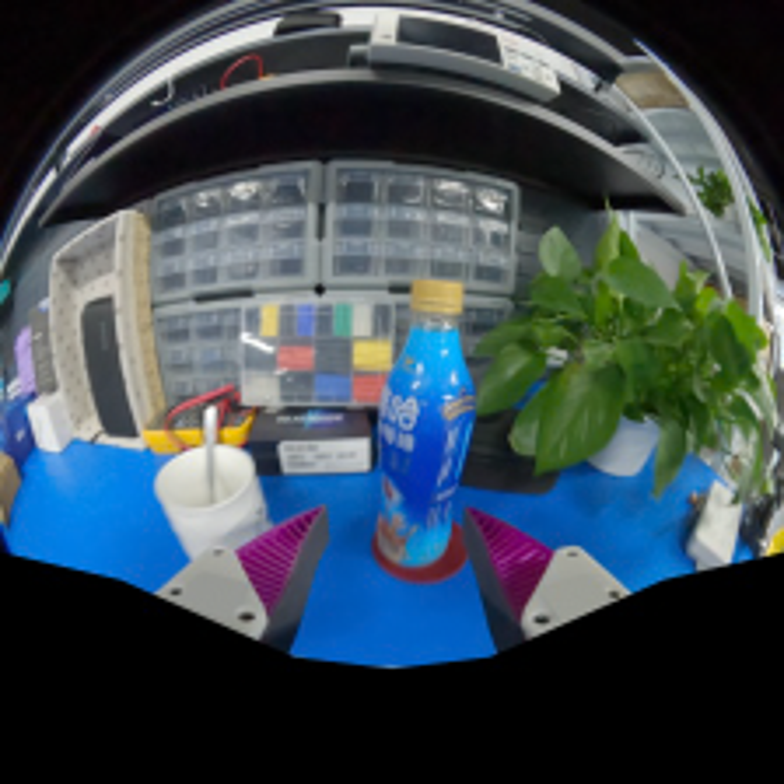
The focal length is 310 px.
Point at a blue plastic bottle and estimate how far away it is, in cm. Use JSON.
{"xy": [428, 407], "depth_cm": 16.7}
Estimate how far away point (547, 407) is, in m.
0.230
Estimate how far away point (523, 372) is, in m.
0.280
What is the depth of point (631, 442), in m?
0.296
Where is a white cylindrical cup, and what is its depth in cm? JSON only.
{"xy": [239, 516], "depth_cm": 17.2}
